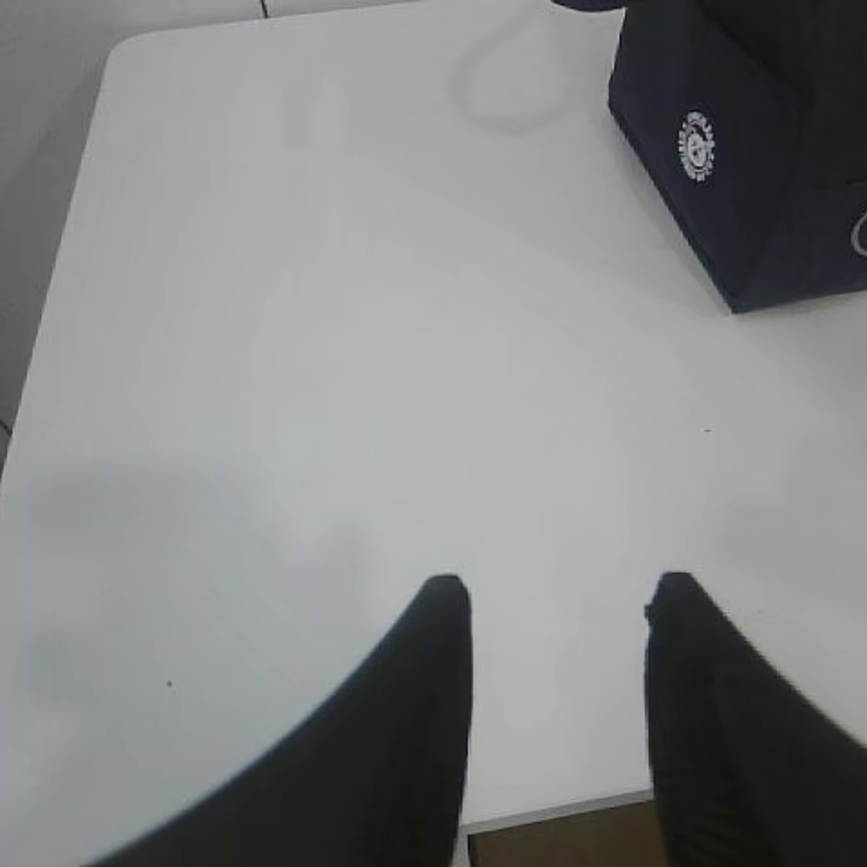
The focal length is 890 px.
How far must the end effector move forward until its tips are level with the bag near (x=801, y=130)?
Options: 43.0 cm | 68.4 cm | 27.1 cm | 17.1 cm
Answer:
27.1 cm
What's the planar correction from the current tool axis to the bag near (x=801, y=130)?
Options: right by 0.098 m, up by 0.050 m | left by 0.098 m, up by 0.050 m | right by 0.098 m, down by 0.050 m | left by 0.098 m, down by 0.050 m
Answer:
right by 0.098 m, up by 0.050 m
